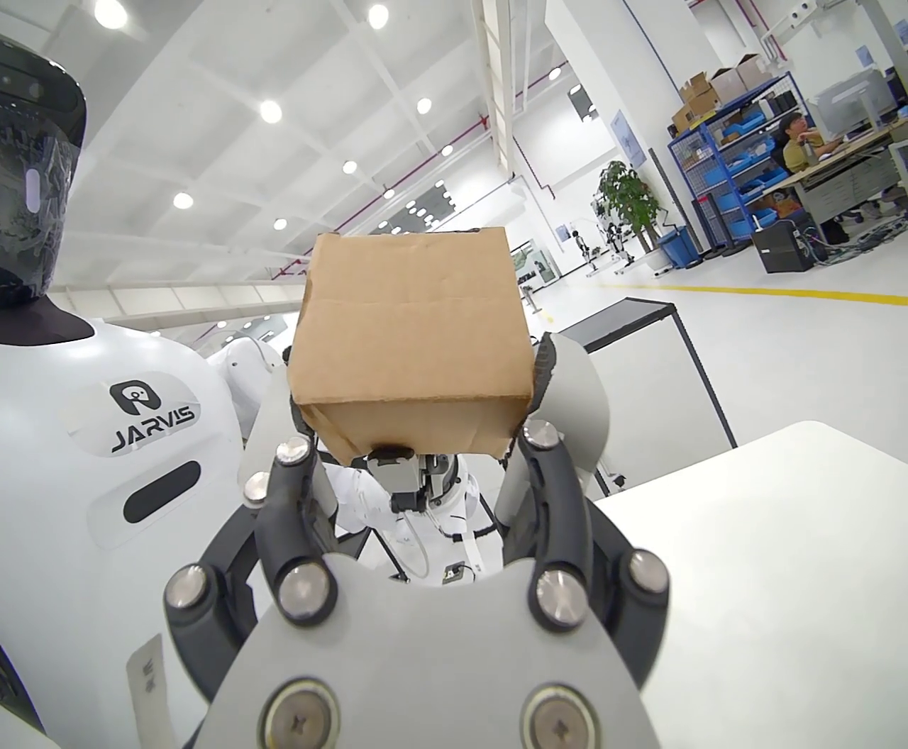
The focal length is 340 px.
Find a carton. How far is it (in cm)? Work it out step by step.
Position in the image: (413, 333)
Opposite edges: (293, 351), (531, 341)
Apparent span = sqrt((531 - 293)^2 + (351 - 341)^2) = 238 px
Physical span: about 7.2 cm
Depth = focal length * physical span / apparent span = 340 * 7.2 / 238 = 10.3 cm
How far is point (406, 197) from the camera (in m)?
6.725
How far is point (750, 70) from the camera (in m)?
3.214
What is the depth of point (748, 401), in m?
1.734
